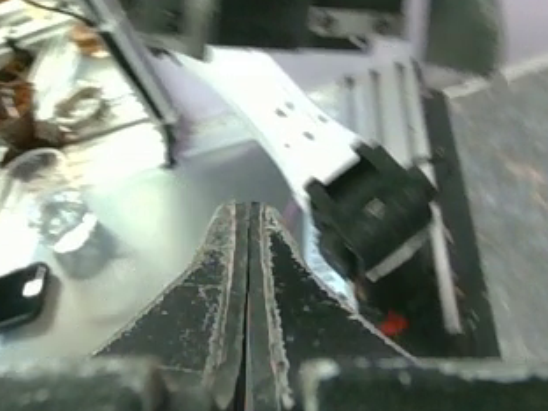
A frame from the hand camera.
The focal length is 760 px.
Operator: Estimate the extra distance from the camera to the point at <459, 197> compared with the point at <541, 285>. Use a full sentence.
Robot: The depth gap between the point at <541, 285> and the farther point at <459, 197> is 0.092 m.
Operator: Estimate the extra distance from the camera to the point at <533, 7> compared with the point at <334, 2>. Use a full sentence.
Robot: The depth gap between the point at <334, 2> and the farther point at <533, 7> is 0.540 m.
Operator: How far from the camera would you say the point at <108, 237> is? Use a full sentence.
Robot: Seen from the camera, the point at <108, 237> lies at a depth of 0.850 m.
